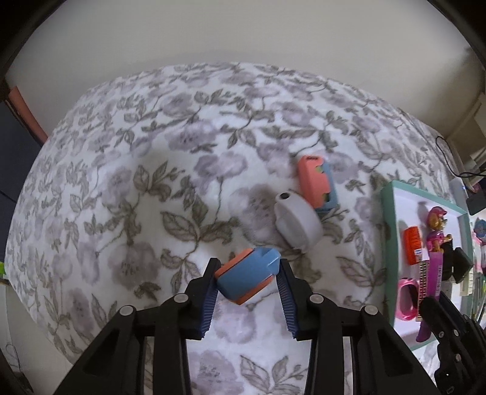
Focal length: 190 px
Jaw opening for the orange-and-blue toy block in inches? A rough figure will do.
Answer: Around 1 inch
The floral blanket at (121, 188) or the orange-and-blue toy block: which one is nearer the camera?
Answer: The orange-and-blue toy block
